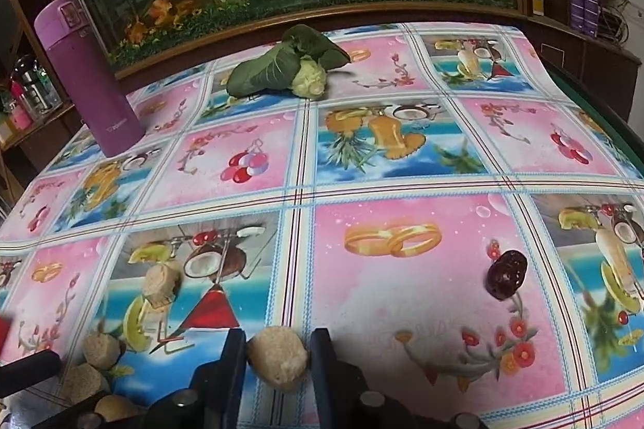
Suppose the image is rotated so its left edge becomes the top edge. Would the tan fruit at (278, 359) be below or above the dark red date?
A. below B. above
B

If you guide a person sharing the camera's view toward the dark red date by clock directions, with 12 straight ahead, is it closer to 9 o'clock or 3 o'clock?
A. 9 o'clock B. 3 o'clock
B

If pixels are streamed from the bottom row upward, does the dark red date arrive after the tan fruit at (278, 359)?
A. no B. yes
B

